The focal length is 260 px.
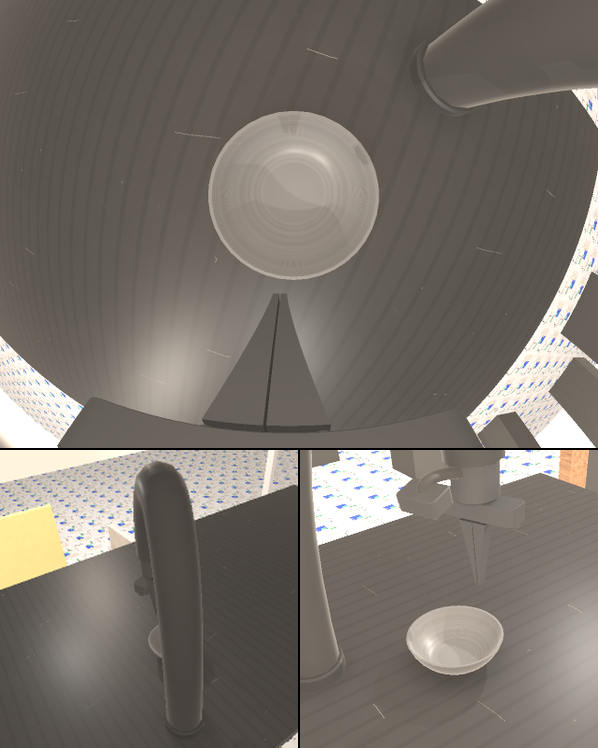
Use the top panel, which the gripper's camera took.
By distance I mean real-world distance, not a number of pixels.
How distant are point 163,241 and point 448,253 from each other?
1.064 feet

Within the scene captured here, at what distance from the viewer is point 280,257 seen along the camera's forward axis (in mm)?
236

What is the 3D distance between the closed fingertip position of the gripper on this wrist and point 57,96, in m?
0.39

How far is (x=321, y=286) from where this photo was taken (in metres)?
0.27

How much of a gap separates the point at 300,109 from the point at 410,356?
13.13 inches

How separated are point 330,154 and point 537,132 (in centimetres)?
29.9

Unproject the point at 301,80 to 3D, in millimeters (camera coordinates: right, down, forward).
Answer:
(3, -137, 222)

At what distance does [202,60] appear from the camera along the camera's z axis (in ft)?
0.70

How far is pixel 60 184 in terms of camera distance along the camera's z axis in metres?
0.24

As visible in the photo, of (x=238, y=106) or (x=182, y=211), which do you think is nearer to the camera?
(x=238, y=106)

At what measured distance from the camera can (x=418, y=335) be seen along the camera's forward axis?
292mm

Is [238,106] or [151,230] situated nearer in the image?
[238,106]

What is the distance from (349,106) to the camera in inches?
9.00

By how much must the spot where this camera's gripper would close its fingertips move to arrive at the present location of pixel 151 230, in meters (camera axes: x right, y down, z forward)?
(-0.152, -0.042, 0.093)

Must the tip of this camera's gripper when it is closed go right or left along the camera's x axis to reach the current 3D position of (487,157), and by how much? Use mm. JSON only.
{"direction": "right", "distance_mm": 231}

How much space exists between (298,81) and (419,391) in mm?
457

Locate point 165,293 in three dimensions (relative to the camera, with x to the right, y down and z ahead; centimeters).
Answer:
(-16.0, 8.3, 27.4)

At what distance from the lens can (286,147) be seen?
0.23 m

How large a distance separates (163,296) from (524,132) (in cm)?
49.9

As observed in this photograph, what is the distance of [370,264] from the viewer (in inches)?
10.49

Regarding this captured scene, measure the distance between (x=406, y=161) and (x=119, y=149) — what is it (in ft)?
1.01

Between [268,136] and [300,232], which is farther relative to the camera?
[300,232]

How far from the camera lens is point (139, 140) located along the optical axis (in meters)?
0.23

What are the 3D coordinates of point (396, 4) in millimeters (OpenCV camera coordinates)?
(107, -242, 198)
